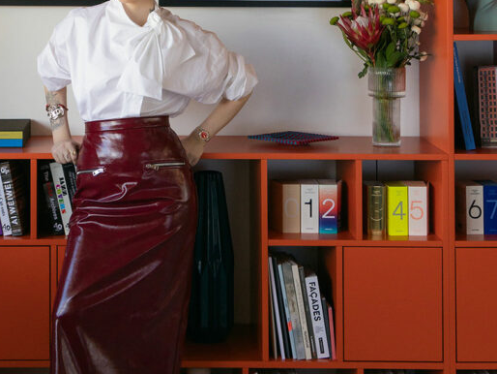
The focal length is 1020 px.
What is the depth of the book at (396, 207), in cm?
355.5
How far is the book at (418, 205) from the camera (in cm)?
355.1
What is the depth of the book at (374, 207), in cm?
356.2
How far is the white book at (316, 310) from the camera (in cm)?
353.7
